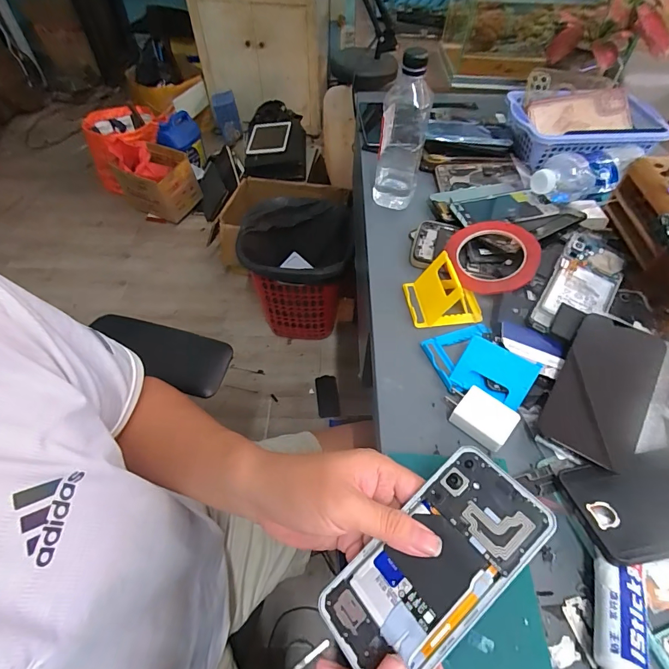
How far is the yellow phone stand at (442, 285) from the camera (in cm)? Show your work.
Edge pixels: (437, 256), (480, 322)
Actual size ≈ 9.3 cm
Apparent size = √((480 - 437)² + (322 - 256)²) = 79 px
Focal length ≈ 390 px
Distance = focal length · actual size / apparent size = 390 · 9.3 / 79 = 45.9 cm
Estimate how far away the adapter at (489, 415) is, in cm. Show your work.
Edge pixels: (459, 401), (509, 437)
Actual size ≈ 5.9 cm
Apparent size = √((509 - 459)² + (437 - 401)²) = 62 px
Distance = focal length · actual size / apparent size = 390 · 5.9 / 62 = 37.1 cm
